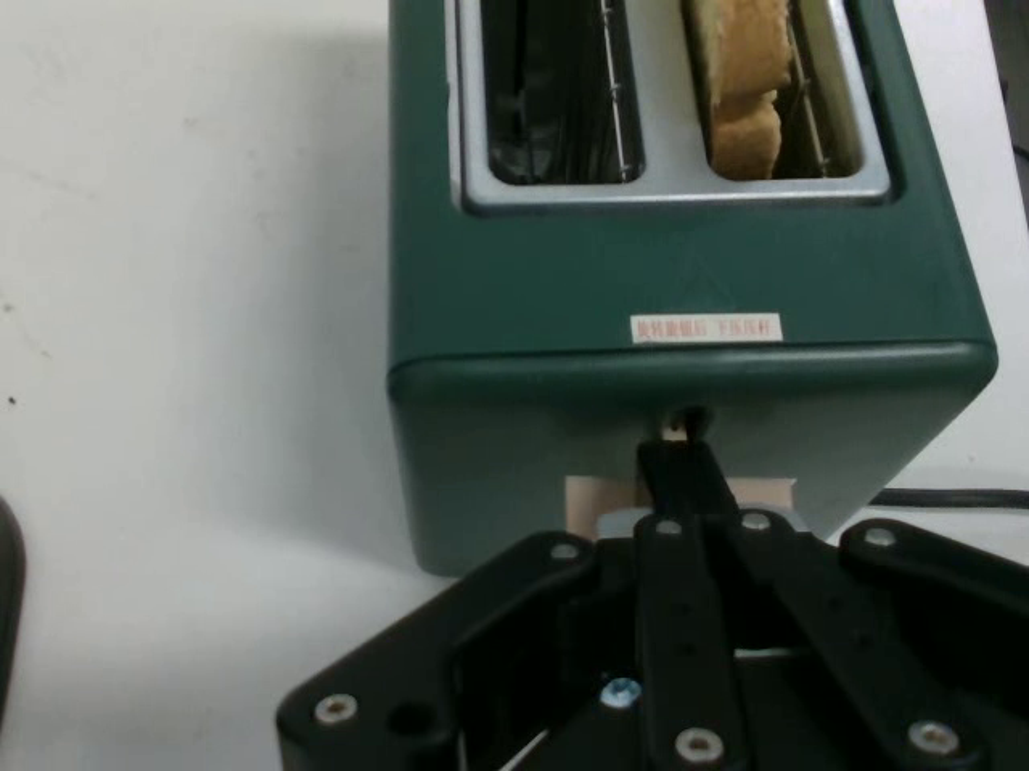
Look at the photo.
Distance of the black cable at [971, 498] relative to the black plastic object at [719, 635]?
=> 268 mm
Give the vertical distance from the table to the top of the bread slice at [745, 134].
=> 163 mm
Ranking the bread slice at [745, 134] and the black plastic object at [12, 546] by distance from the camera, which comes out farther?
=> the black plastic object
